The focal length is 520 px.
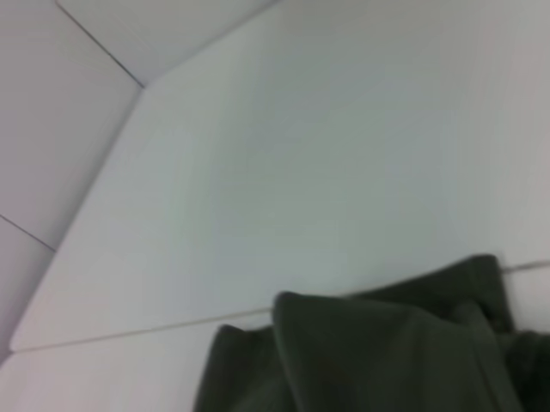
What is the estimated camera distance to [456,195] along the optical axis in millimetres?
395

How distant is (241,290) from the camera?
48.9 cm

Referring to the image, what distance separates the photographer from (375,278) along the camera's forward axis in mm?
395

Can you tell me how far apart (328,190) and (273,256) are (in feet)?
0.267

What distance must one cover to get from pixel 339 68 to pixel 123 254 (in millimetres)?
367

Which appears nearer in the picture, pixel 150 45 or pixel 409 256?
pixel 409 256

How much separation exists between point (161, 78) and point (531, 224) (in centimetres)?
86.4

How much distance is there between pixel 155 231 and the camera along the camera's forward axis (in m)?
0.674

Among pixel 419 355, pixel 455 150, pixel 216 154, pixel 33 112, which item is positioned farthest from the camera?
pixel 33 112

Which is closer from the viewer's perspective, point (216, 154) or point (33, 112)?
point (216, 154)

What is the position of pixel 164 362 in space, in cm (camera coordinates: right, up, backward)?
(-10.9, -14.7, -49.6)

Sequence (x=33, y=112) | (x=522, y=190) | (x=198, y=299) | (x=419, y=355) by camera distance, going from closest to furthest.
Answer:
(x=419, y=355) < (x=522, y=190) < (x=198, y=299) < (x=33, y=112)

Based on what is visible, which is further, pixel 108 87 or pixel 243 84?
pixel 108 87

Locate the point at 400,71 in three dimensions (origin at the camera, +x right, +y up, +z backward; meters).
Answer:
(0.125, 0.142, -0.543)

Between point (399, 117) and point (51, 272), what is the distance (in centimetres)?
59.2

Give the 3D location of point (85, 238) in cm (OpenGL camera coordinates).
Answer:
(-29.9, -4.7, -80.6)

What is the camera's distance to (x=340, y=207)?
47.1 cm

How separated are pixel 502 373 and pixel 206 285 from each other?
322 millimetres

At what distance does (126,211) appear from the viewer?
2.532 ft

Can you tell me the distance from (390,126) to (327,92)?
13.7cm

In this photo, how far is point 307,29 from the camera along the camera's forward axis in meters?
0.758

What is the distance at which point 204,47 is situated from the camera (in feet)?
3.257

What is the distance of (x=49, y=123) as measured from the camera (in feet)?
2.969
